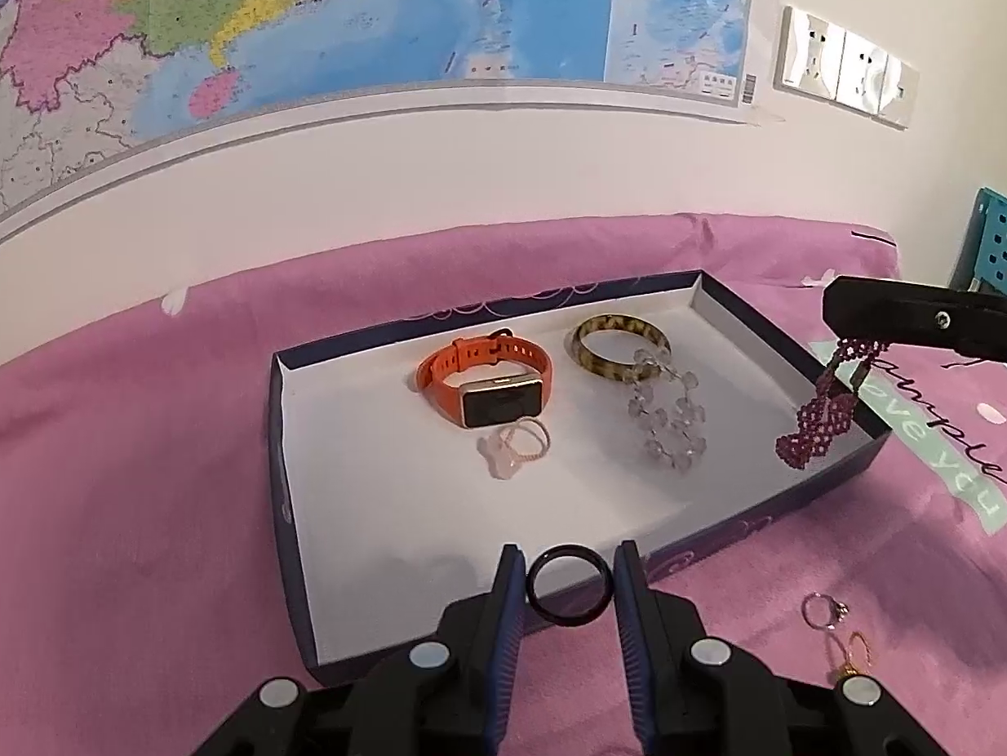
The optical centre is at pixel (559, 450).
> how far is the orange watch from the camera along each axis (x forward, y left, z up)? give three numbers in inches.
(9.7, 1.5, 0.5)
